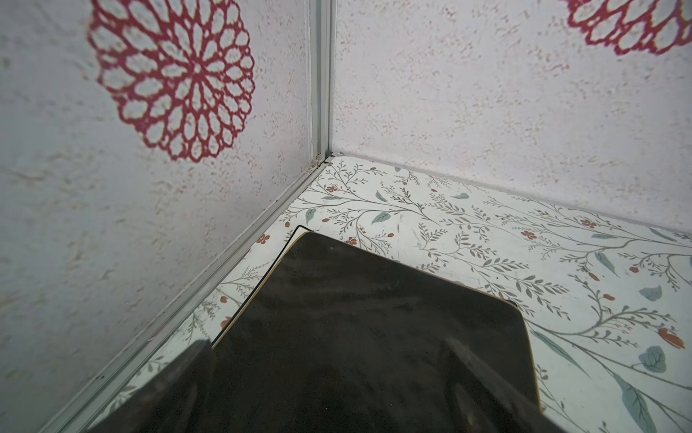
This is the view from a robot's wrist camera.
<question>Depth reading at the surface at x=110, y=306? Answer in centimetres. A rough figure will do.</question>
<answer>22 centimetres.</answer>
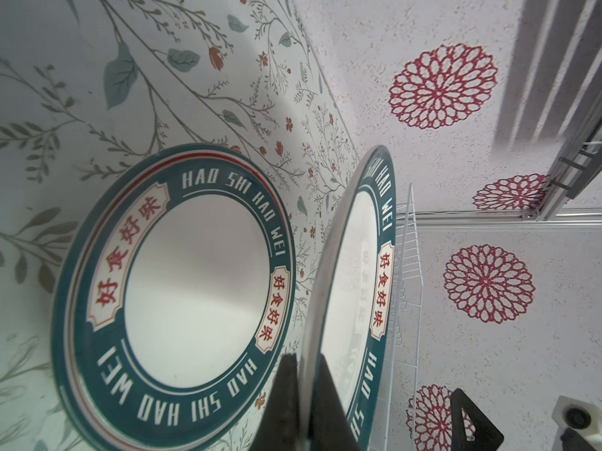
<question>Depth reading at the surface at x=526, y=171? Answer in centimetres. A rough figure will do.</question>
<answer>58 centimetres.</answer>
